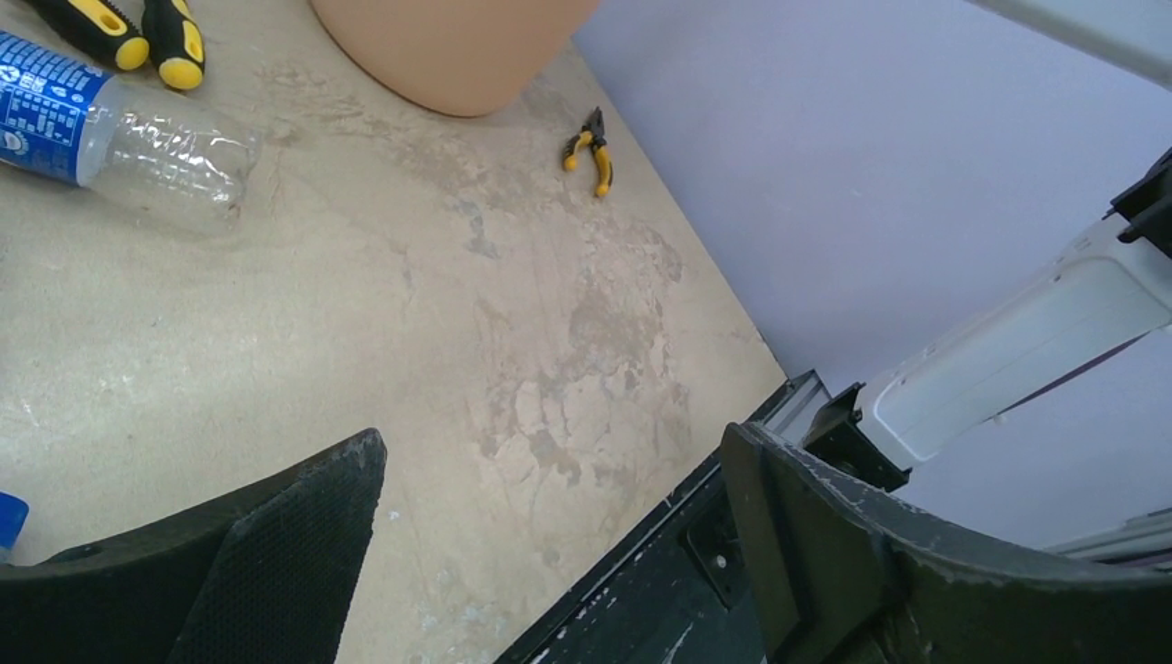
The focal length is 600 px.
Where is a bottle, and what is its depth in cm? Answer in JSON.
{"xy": [123, 139], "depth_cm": 27.0}
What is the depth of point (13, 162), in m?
0.265
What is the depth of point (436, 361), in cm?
39.4
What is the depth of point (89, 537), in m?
0.239
